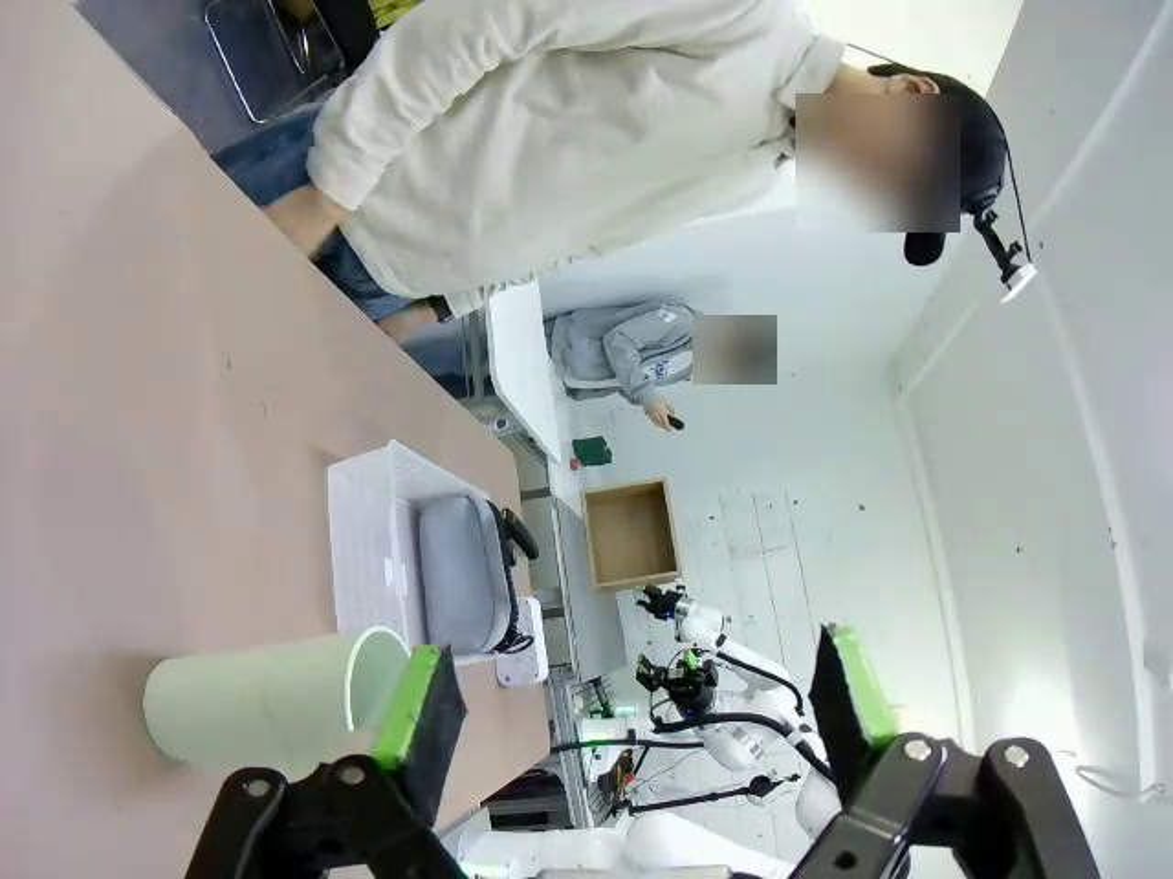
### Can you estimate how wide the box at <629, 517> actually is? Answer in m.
About 0.305 meters

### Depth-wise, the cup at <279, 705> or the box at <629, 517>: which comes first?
The cup

